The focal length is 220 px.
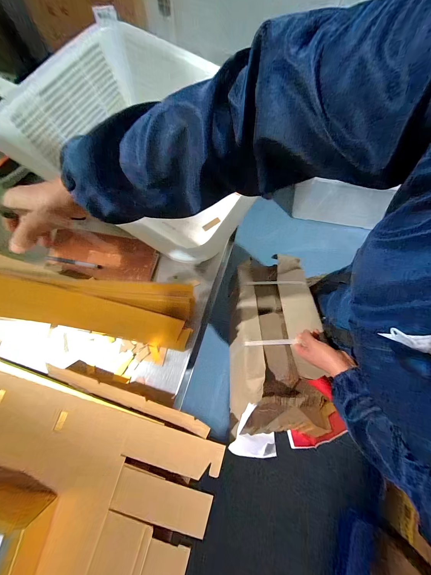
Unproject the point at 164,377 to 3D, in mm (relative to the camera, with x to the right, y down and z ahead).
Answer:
(-115, 203, 491)

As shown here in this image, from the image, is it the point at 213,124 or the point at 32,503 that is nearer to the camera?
the point at 213,124

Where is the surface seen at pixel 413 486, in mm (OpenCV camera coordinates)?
(245, 247, 274)

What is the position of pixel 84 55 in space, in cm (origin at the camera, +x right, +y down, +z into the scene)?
(-30.0, -52.9, 49.9)

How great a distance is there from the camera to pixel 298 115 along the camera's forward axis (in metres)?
0.184

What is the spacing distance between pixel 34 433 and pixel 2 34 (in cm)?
224.8

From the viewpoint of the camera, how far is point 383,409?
12.67 inches

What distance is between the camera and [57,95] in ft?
1.623

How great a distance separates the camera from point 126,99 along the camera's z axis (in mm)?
586

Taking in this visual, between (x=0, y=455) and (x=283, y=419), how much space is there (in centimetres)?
60.4

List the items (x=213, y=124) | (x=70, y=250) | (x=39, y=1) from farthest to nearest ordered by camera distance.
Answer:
(x=39, y=1), (x=70, y=250), (x=213, y=124)

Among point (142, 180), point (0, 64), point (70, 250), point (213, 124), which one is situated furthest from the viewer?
point (0, 64)

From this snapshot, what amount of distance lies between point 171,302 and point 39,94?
0.538 meters

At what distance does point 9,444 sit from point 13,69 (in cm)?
229.4

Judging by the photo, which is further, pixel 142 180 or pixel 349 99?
pixel 142 180

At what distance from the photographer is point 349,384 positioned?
0.359 meters

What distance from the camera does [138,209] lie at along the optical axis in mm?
257

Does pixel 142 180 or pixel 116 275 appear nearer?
pixel 142 180

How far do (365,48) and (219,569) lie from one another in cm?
88.8

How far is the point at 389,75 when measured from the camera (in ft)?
0.482

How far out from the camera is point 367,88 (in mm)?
155

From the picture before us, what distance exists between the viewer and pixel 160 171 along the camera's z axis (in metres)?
0.245

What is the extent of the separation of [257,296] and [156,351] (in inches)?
12.18
